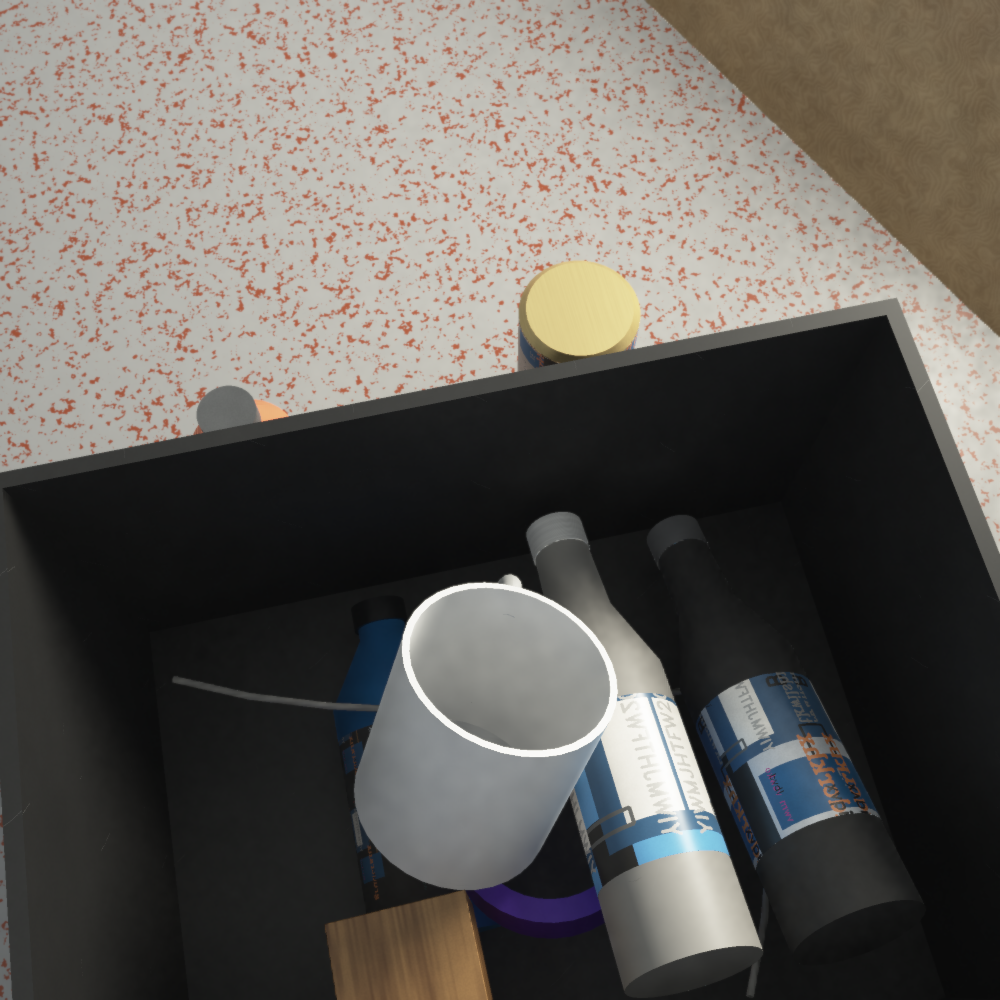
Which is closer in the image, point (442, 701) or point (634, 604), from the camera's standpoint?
point (442, 701)

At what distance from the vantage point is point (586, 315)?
2.074ft

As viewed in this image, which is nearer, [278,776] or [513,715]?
[513,715]

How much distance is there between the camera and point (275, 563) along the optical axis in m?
0.633

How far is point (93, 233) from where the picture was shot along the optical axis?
31.49 inches

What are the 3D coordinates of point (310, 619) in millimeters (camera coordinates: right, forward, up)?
(-111, 692, -70)

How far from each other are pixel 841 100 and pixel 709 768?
584 millimetres

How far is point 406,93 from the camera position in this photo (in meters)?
0.844

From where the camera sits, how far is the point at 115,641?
61.3 cm

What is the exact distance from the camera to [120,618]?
0.632 meters

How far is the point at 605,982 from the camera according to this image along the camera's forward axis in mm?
617

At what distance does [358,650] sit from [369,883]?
0.122 metres

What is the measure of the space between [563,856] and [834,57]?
66.2 centimetres

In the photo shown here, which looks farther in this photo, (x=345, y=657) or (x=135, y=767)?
(x=345, y=657)

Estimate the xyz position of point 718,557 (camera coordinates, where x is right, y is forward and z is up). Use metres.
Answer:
(0.131, 0.705, -0.034)

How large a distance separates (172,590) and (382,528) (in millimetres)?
121

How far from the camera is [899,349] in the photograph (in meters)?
0.512
